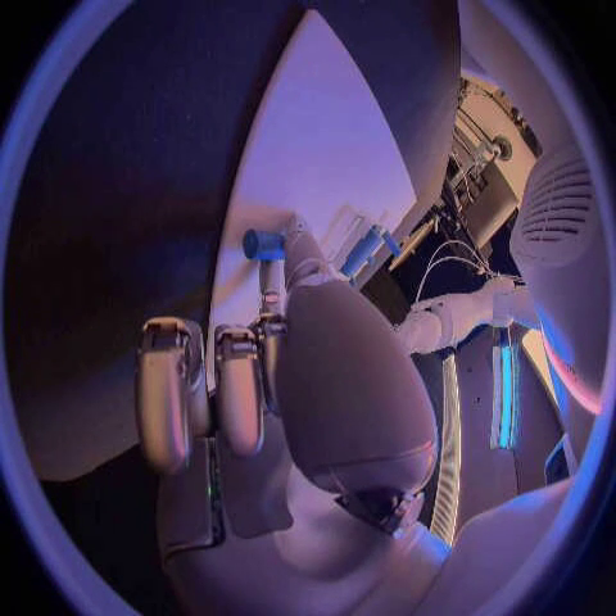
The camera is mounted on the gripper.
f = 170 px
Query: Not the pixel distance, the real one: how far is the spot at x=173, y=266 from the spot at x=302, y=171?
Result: 8.5cm
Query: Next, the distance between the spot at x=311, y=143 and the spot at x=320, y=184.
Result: 3.0cm
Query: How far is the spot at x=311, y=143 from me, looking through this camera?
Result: 7.7cm
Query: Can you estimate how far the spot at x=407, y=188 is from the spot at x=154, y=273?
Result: 31.1cm
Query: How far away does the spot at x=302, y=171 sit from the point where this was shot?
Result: 8.9cm
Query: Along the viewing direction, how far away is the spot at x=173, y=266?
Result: 7.9cm
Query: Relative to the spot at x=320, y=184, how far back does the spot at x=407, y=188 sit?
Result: 11.1cm
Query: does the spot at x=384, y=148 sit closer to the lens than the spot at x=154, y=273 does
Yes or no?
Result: no
